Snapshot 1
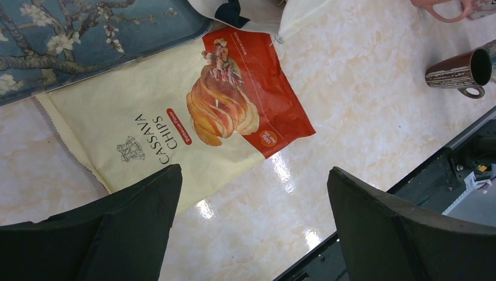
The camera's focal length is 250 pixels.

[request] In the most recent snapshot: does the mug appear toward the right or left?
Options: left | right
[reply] right
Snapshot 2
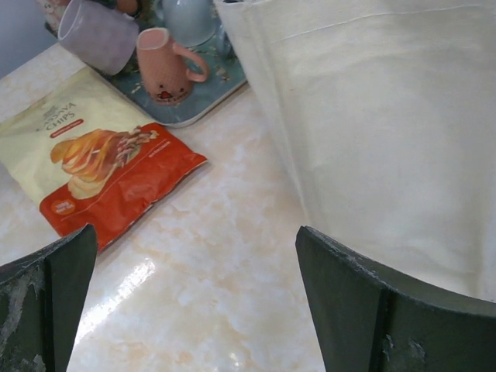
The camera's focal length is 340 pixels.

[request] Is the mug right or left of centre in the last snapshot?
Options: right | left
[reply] left
